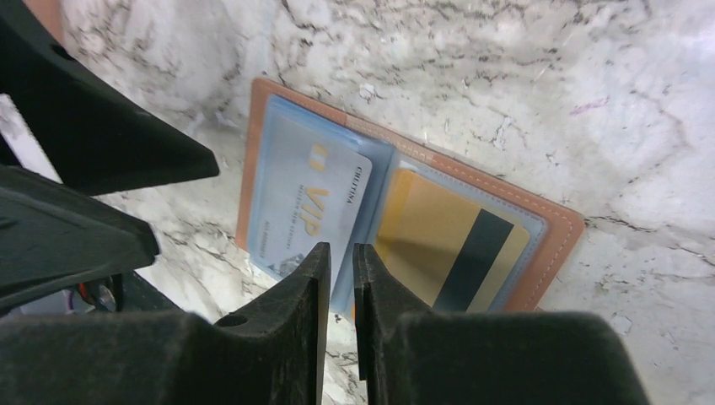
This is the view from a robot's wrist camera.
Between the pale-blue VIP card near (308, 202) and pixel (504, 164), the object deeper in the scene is the pale-blue VIP card near (308, 202).
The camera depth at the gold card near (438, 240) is 14.9 cm.
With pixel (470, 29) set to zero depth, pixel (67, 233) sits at -2.5 cm.
